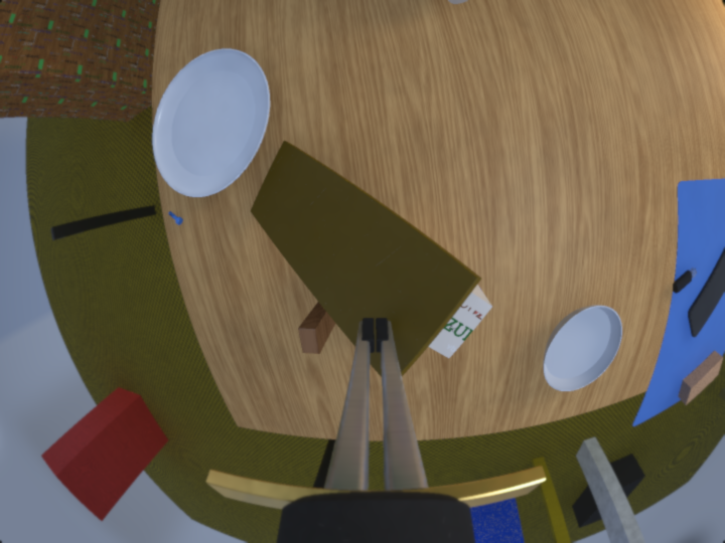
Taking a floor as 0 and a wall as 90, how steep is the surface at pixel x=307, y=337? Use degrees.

0°

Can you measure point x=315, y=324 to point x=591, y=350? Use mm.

329 millimeters

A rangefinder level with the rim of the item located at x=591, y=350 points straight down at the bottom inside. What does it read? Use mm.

16 millimeters

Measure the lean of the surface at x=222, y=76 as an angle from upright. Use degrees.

90°

